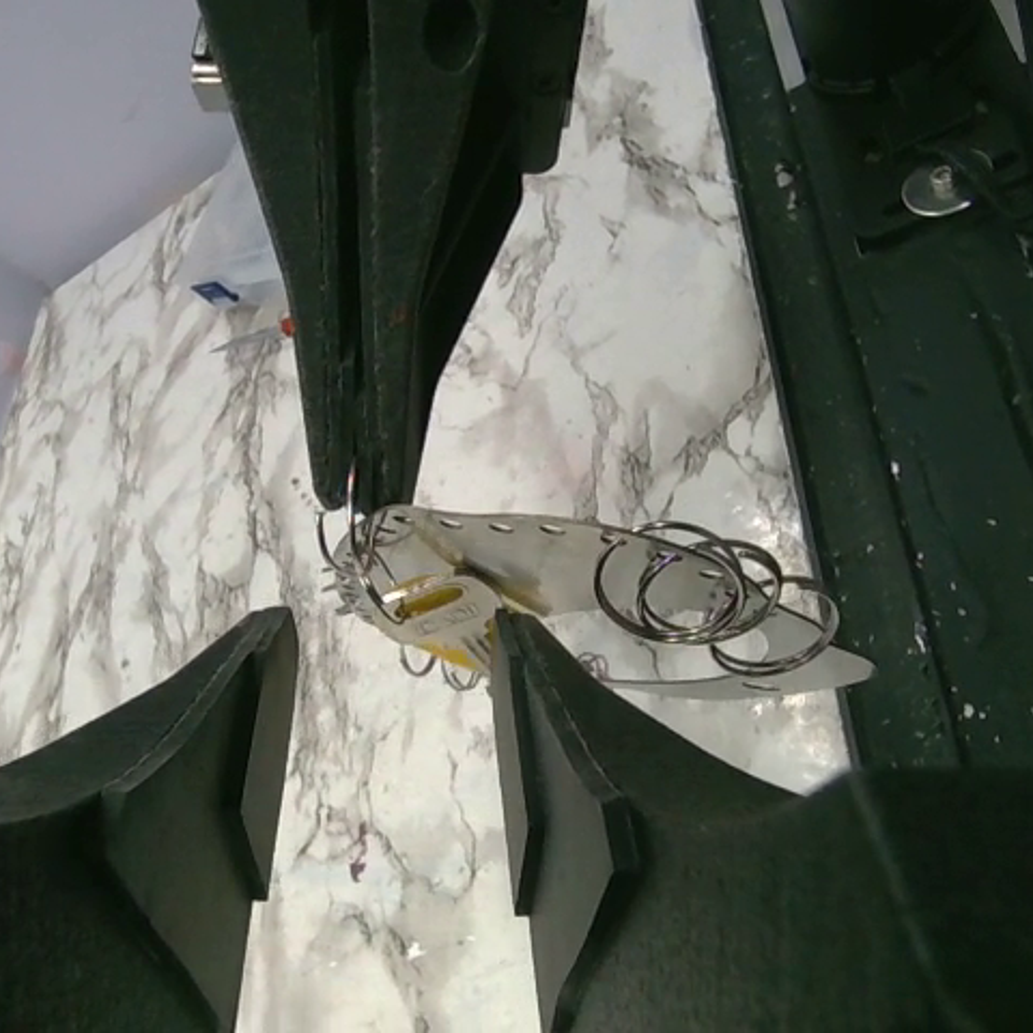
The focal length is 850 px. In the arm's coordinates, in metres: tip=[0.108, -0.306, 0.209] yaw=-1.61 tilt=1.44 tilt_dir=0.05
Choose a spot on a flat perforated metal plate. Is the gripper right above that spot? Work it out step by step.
Flat perforated metal plate: pixel (536, 545)
Spot straight below the gripper: (411, 643)
Offset right in the image ≈ 0.026 m
Offset up in the image ≈ 0.012 m
Image right, in the arm's axes = (cos(yaw), sin(yaw)) = (cos(-1.61), sin(-1.61)) = (-0.039, -0.999)
Image up, in the arm's axes = (-sin(yaw), cos(yaw)) = (0.999, -0.039)
Move = offset right · image right + offset up · image up = 0.026 · (-0.039, -0.999) + 0.012 · (0.999, -0.039) = (0.011, -0.026) m
New position = tip + move = (0.108, -0.306) + (0.011, -0.026) = (0.119, -0.332) m
Length of the move = √(0.011² + (-0.026)²) = 0.028 m
Lined up (within 0.02 m)? 0.028 ≥ 0.02, so no
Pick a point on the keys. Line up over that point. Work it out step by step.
Keys: pixel (435, 605)
Spot straight below the gripper: (411, 643)
Offset right in the image ≈ 0.006 m
Offset up in the image ≈ 0.006 m
Image right, in the arm's axes = (cos(yaw), sin(yaw)) = (cos(-1.61), sin(-1.61)) = (-0.039, -0.999)
Image up, in the arm's axes = (-sin(yaw), cos(yaw)) = (0.999, -0.039)
Move = offset right · image right + offset up · image up = 0.006 · (-0.039, -0.999) + 0.006 · (0.999, -0.039) = (0.006, -0.006) m
New position = tip + move = (0.108, -0.306) + (0.006, -0.006) = (0.114, -0.312) m
Length of the move = √(0.006² + (-0.006)²) = 0.008 m
Lined up before moving (within 0.02 m)? 0.008 < 0.02, so yes
